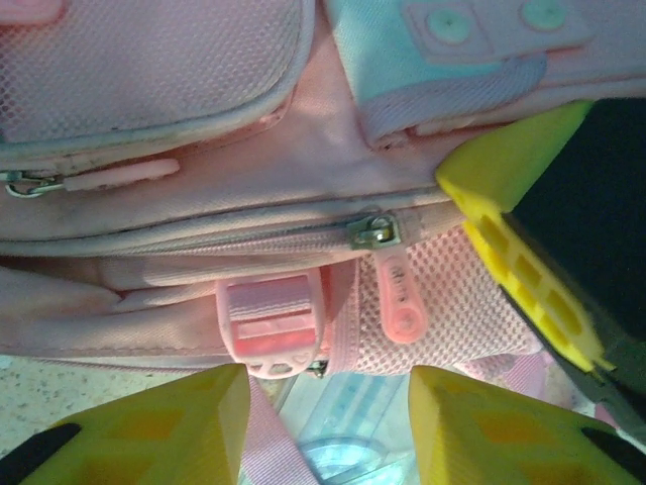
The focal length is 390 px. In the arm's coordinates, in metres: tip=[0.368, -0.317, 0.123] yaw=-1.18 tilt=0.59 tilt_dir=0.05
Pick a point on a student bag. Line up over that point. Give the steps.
Student bag: pixel (151, 61)
Where the gripper would land: (308, 360)
Offset right in the picture: about -0.046 m
Offset up in the picture: about 0.084 m
Picture right, in the arm's axes = (cos(yaw), sin(yaw)) = (cos(-1.18), sin(-1.18)) = (0.381, -0.925)
Picture up, in the arm's axes = (-sin(yaw), cos(yaw)) = (0.925, 0.381)
Move = offset right * picture right + offset up * picture up = -0.046 * (0.381, -0.925) + 0.084 * (0.925, 0.381) = (0.060, 0.075) m
New position = tip + move = (0.368, -0.317) + (0.060, 0.075) = (0.428, -0.242) m
Length of the move = sqrt(0.060^2 + 0.075^2) = 0.096 m
Lined up to begin with (within 0.02 m)? 0.096 >= 0.02, so no
